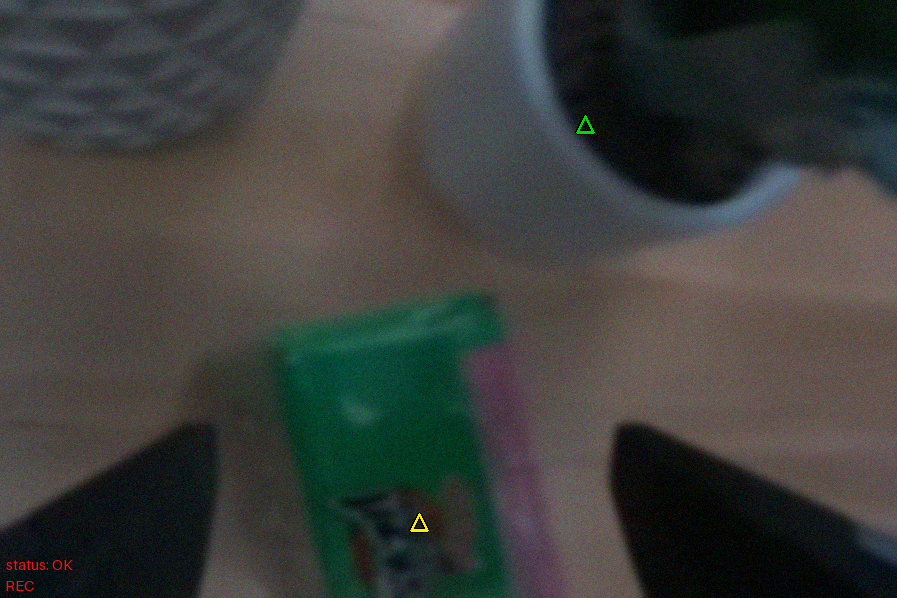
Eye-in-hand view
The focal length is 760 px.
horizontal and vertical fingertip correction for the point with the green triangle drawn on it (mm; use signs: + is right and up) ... (50, 38)
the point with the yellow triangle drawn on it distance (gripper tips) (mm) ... 18
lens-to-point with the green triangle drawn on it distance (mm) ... 199
